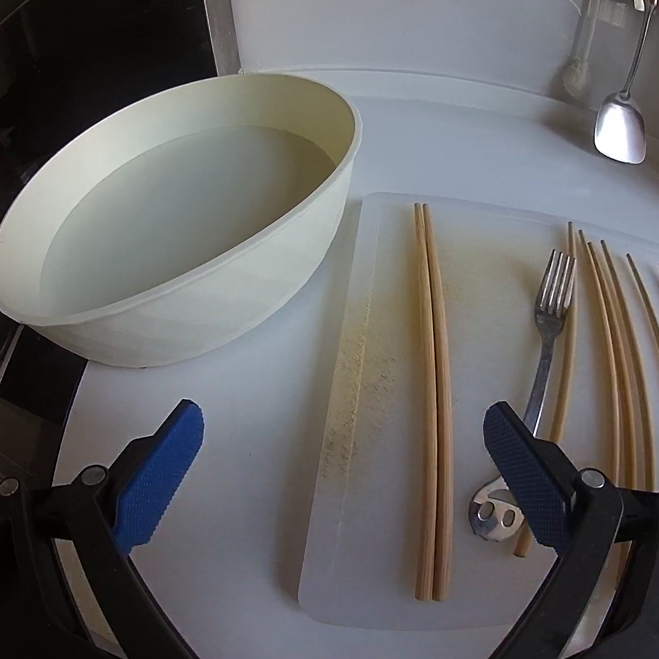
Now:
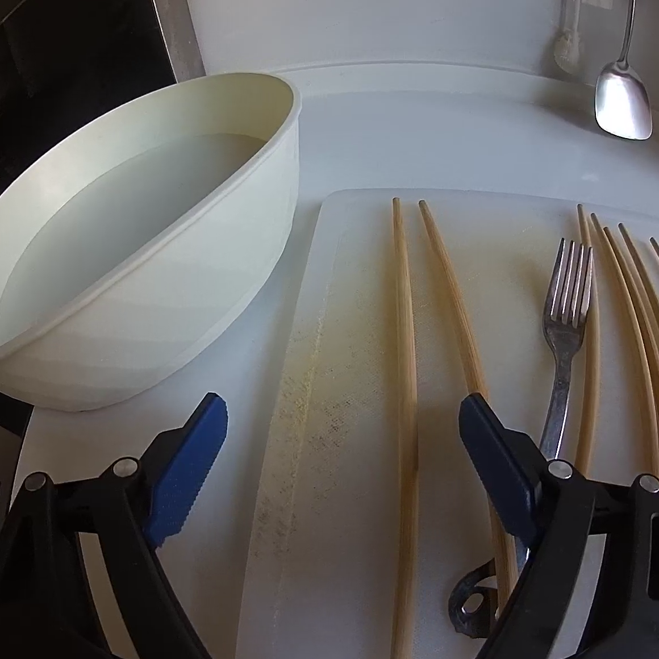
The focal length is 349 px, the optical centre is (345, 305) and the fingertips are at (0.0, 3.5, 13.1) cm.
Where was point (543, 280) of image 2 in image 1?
[535, 279]
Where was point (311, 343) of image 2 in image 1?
[362, 314]
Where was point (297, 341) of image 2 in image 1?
[351, 311]
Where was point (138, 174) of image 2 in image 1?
[187, 156]
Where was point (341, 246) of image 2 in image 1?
[379, 239]
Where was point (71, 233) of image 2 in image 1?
[122, 205]
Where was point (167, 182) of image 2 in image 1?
[220, 168]
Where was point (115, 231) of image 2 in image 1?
[173, 208]
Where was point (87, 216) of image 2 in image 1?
[137, 191]
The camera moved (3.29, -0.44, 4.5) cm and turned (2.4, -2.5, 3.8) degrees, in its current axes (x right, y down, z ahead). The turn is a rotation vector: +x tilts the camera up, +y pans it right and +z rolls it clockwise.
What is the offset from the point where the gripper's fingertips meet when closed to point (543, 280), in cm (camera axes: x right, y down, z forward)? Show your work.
Same point in image 1: (535, 279)
Lens distortion: too large to triangulate
Estimated depth ≈ 15.5 cm
Right of the camera ≈ 9.9 cm
Down from the camera ≈ -1.3 cm
Offset = (right, down, depth) − fingertips = (9.9, -1.3, 15.5) − (0.0, 3.5, 13.1) = (9.9, -4.8, 2.4) cm
Would the fingertips close on that exact spot? no
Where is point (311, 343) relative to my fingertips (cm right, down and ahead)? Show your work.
Same point in image 1: (362, 314)
Lens distortion: small
Without the rotation = (362, 314) rotated by (-2.4, 2.5, -3.8) degrees = (378, 327)
Shift in x = 378 − 311 = 67 px
Pixels from centre = 378 − 345 = 33 px
Depth = (focal length × move right − pixels from centre × move ahead) / shift = (349 × 3.29 − 33 × 4.5) / 67 = (1148.21 − 148.5) / 67 = 999.71 / 67 = 14.9 cm
Right of the camera = (x − centre x) × depth / focal length = (311 − 345) × 14.9 / 349 = -1.5 cm
Down from the camera = (y − centre y) × depth / focal length = (343 − 305) × 14.9 / 349 = 1.6 cm
Offset = (right, down, depth) − fingertips = (-1.5, 1.6, 14.9) − (0.0, 3.5, 13.1) = (-1.5, -1.9, 1.8) cm
Would the fingertips close on that exact spot? no
